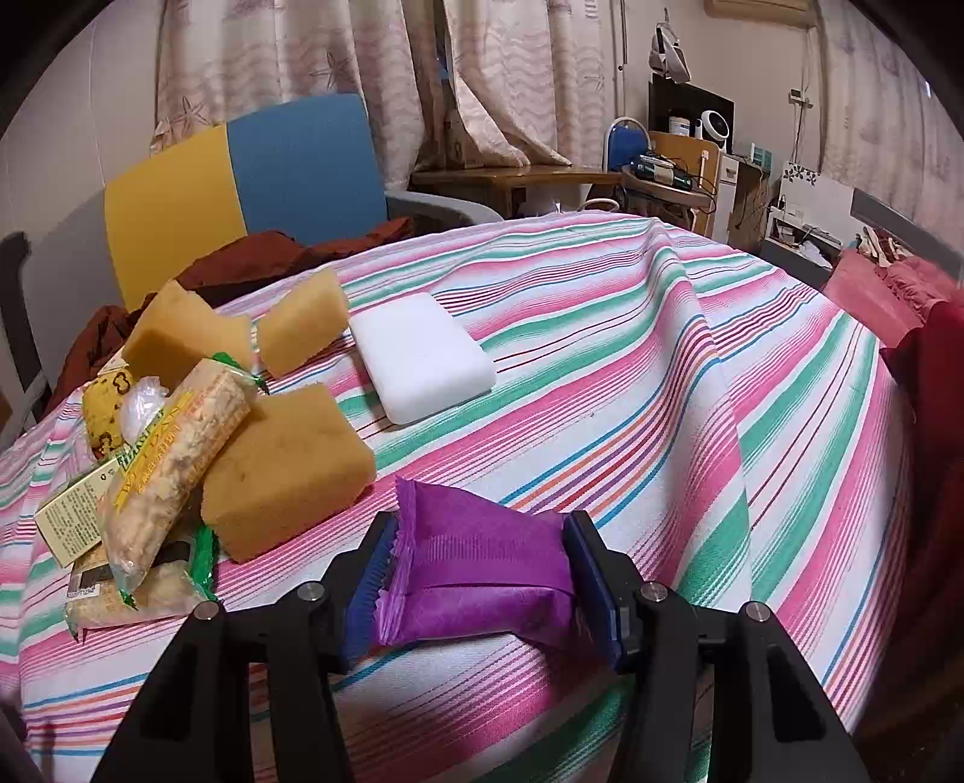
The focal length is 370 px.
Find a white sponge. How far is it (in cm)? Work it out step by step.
Location: (423, 362)
Endpoints: (370, 375), (467, 333)
Apparent span = sqrt((467 - 370)^2 + (375 - 333)^2) = 106 px
True span ≈ 5.6 cm
Distance = focal length * true span / apparent span = 370 * 5.6 / 106 = 19.5 cm
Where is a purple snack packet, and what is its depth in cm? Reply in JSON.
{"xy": [480, 567], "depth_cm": 9.2}
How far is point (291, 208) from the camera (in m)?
0.713
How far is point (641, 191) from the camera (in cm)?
125.3
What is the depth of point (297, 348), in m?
0.212
